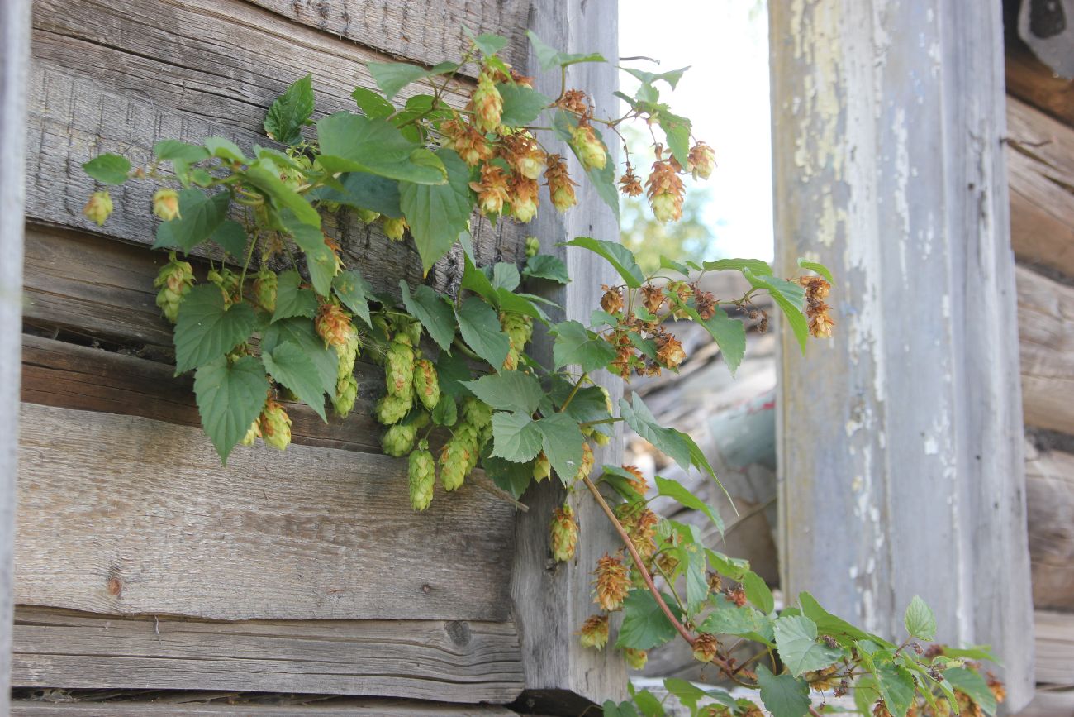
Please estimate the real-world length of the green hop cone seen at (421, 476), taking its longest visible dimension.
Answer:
4.2 centimetres
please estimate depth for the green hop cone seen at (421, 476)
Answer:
89.8 centimetres
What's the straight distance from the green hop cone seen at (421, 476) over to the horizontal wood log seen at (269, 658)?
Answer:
13.7 centimetres
